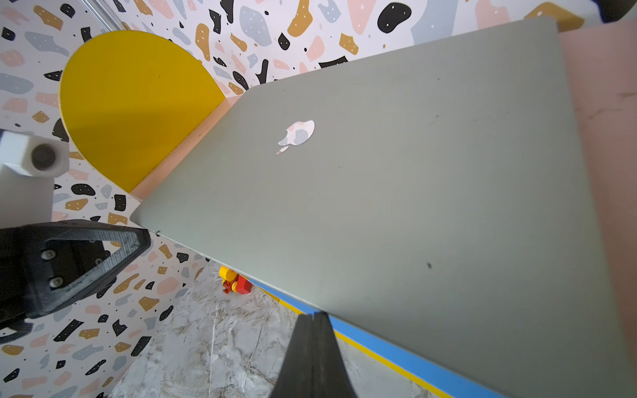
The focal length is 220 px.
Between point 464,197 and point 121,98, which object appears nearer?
point 464,197

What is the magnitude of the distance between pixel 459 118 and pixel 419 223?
2.57 inches

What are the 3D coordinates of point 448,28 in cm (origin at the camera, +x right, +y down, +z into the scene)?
(14.6, -17.1, 24.2)

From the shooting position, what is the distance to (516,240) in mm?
80

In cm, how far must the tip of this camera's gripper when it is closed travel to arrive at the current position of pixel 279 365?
48.5

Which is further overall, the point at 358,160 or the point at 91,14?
the point at 91,14

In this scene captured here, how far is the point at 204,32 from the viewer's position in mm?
425

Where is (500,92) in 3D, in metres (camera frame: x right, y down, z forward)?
(0.101, -0.054, 0.121)

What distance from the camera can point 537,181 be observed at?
88mm

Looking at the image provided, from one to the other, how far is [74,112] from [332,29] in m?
0.321

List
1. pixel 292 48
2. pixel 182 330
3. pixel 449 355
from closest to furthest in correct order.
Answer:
1. pixel 449 355
2. pixel 292 48
3. pixel 182 330

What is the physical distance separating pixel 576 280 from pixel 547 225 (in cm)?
1.8

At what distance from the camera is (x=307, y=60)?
1.179 ft

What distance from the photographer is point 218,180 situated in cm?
19.3

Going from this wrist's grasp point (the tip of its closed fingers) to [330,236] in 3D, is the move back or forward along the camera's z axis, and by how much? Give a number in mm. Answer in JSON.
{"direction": "forward", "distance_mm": 18}

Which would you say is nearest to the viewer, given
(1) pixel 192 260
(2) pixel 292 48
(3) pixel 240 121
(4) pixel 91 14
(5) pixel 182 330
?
(3) pixel 240 121

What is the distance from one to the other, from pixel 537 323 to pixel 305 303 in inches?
3.07

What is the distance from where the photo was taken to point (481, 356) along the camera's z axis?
0.067m

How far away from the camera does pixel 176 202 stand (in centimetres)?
19.9

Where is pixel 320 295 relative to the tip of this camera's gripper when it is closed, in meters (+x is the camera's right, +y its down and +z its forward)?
(0.002, -0.011, 0.002)

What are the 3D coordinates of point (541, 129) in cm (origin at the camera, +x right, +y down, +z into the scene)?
(10.2, -2.8, 10.0)

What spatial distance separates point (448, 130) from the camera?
0.396 feet

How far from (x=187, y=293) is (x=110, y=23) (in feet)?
2.296

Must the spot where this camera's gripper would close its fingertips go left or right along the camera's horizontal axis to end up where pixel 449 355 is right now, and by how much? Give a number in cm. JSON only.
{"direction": "right", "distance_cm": 4.2}

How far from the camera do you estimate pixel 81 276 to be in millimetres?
179

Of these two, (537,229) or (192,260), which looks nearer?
(537,229)

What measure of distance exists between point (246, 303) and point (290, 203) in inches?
22.16
